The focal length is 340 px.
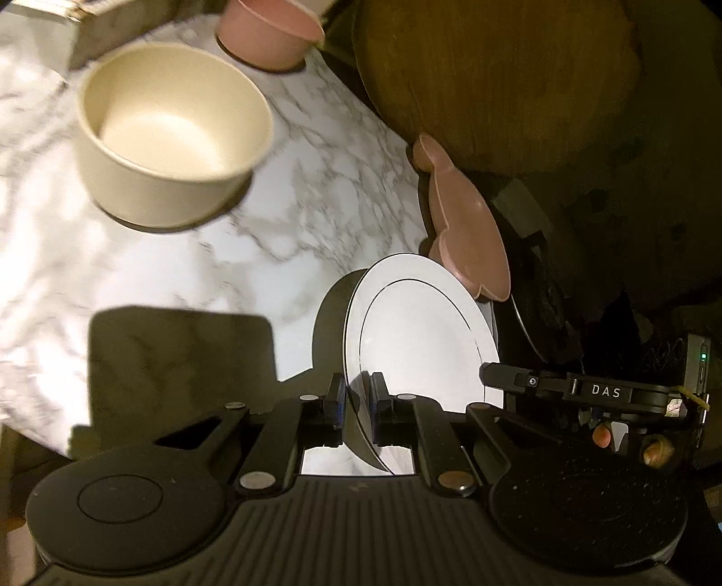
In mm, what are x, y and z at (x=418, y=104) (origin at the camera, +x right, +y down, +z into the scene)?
(77, -245, 369)

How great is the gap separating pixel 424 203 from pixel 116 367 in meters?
0.356

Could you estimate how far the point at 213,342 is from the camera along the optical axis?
16.5 centimetres

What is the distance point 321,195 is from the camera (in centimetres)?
26.5

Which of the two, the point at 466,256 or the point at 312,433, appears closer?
the point at 312,433

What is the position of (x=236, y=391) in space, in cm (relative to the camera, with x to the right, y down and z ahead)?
(-6.3, 4.7, 16.4)

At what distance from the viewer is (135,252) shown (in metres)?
0.148

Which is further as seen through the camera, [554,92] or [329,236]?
[554,92]

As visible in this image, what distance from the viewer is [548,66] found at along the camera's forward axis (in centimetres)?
27.9

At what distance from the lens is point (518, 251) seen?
520 mm

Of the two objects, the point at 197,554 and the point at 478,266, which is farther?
the point at 478,266

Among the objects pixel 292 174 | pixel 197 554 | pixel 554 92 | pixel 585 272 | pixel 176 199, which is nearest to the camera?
pixel 197 554

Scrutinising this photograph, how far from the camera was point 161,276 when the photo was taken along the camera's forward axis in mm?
155

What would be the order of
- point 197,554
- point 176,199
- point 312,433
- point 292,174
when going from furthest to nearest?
point 292,174
point 176,199
point 312,433
point 197,554

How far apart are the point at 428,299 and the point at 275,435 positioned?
0.171 meters

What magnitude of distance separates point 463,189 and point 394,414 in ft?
1.319

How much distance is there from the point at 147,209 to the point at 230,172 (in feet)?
0.141

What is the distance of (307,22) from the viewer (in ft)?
0.919

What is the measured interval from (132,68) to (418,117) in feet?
1.138

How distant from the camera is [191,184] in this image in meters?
0.125

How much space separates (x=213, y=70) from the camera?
0.157 meters

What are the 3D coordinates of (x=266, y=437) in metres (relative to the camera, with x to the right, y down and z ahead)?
(-0.022, 0.034, 0.077)

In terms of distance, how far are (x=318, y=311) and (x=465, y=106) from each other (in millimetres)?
326
